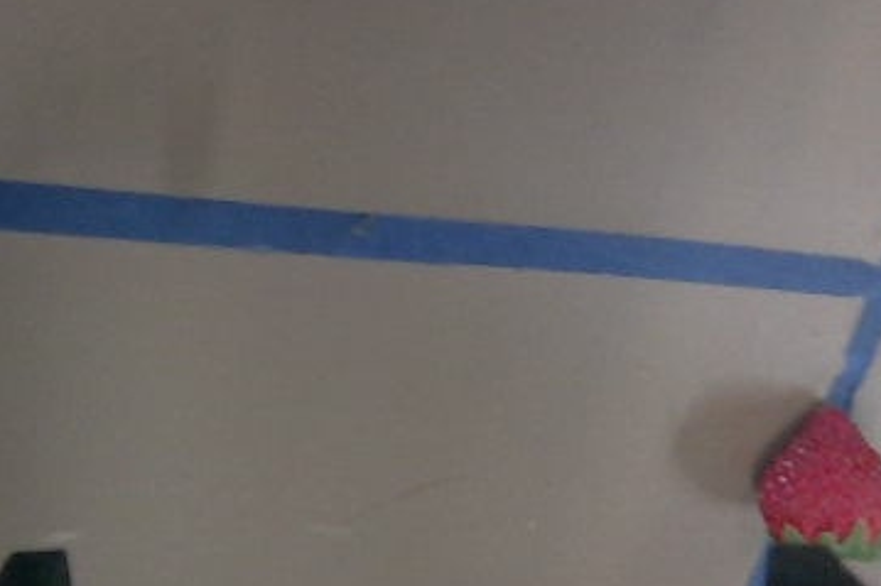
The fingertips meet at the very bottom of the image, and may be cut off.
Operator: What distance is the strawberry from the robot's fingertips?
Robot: about 15.3 cm
